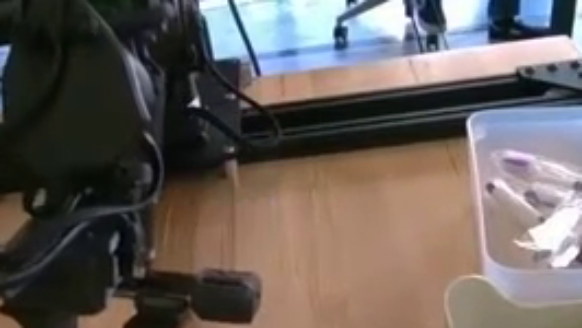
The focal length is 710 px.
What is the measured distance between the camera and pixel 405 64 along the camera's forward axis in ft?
2.501

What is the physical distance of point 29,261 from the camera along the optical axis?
301 millimetres

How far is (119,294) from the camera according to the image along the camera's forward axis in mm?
380

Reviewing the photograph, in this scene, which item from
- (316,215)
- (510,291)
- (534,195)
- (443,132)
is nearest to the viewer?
(510,291)

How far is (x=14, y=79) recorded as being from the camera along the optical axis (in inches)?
12.35

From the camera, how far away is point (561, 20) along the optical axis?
8.831 ft

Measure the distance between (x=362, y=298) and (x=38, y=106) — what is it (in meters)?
0.259

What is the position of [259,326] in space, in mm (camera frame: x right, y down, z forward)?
(-21, 108, 463)

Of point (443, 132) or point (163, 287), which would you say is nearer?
point (163, 287)

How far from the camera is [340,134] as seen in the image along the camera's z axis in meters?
0.648

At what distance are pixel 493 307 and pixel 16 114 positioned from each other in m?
0.252

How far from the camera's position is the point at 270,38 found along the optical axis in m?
3.282

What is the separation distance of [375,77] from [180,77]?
214mm

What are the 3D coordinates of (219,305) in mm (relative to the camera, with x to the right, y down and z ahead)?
(-38, 75, 370)

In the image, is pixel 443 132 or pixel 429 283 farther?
pixel 443 132

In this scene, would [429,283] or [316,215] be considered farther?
[316,215]

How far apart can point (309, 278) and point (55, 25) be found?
0.263 metres

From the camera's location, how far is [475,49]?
2.542 feet

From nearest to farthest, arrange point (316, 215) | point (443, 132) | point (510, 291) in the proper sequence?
point (510, 291) → point (316, 215) → point (443, 132)

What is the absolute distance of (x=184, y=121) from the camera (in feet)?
2.098

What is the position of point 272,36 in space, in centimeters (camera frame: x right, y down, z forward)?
(-9.5, -56.8, 330.3)

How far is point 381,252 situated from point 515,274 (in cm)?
14.0

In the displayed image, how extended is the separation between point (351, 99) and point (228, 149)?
0.448ft
